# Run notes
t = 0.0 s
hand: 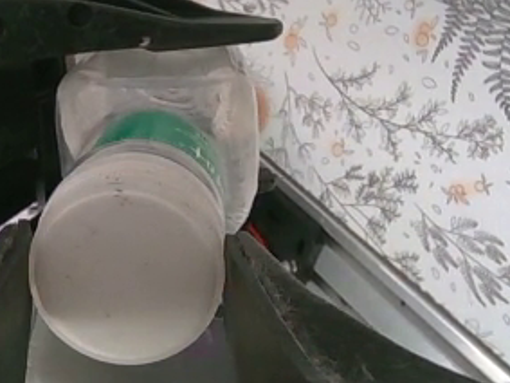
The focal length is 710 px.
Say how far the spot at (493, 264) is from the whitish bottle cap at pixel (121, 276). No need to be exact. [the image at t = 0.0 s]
31 cm
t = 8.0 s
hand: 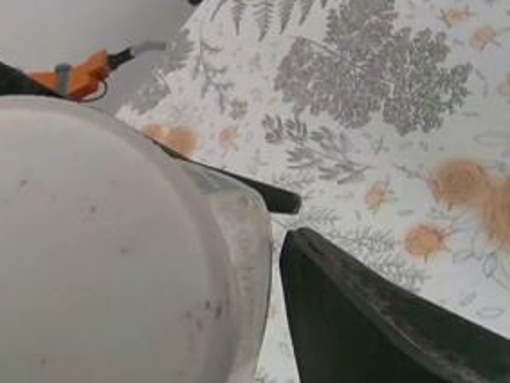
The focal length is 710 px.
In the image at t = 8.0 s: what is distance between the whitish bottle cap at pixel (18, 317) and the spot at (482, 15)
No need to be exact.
45 cm
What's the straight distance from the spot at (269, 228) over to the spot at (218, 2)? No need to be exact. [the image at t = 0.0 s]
20 cm
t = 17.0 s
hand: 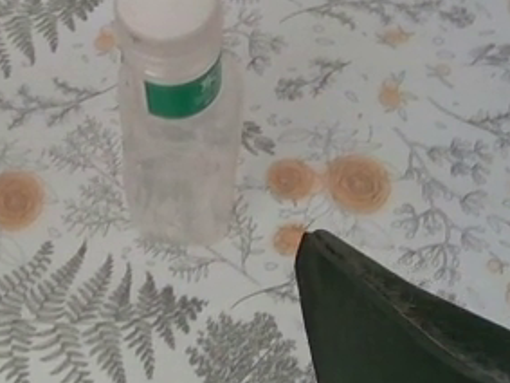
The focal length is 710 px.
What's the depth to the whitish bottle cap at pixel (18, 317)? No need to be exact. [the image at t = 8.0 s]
6 cm
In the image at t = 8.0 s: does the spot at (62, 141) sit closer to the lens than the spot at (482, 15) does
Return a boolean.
true
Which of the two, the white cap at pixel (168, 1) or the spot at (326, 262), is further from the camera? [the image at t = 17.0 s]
the white cap at pixel (168, 1)
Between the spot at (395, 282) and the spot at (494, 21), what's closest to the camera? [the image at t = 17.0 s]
the spot at (395, 282)
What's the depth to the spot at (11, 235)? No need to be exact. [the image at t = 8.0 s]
6 cm
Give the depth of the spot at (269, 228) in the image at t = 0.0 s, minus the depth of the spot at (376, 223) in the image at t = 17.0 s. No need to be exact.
9 cm
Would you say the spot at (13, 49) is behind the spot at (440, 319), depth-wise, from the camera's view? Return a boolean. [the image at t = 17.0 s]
true
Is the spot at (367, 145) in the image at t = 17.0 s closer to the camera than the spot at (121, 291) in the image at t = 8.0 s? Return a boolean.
false
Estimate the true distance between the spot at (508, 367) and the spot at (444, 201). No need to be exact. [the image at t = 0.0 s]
9 cm
